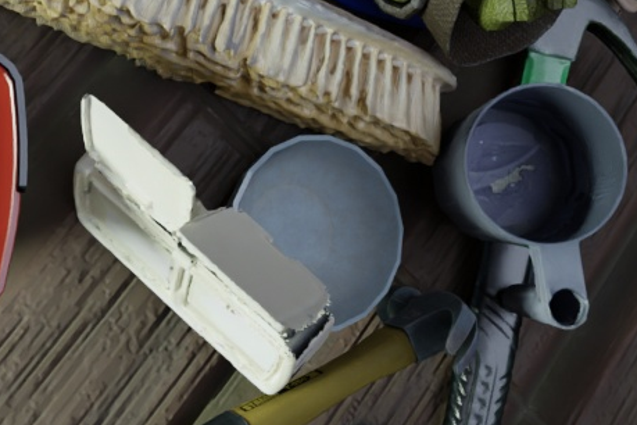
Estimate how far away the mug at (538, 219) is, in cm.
69.0
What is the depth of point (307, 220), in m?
0.69
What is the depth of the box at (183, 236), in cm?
58.6
